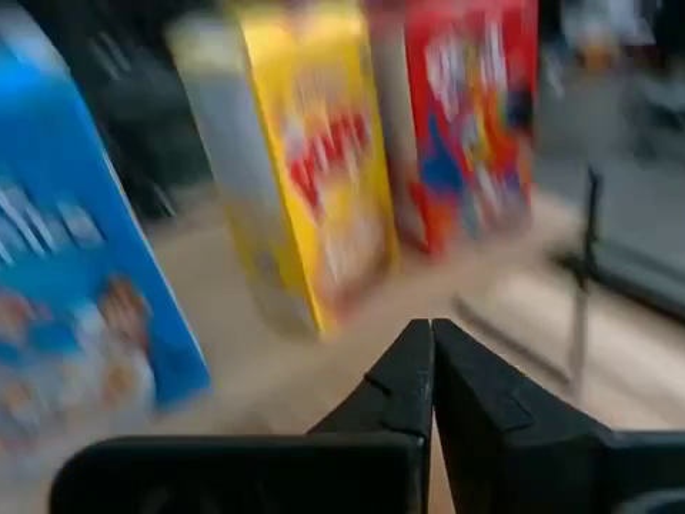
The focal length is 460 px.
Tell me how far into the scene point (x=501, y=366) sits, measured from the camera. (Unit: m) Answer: It's about 0.075 m away.
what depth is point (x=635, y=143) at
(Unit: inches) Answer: The depth is 115.7 in.
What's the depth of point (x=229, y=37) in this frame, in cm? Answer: I'd say 16.0 cm.
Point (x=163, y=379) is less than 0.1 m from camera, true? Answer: no
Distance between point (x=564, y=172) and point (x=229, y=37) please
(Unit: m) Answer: Around 2.949 m, point to point.
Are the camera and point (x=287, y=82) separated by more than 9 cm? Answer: yes
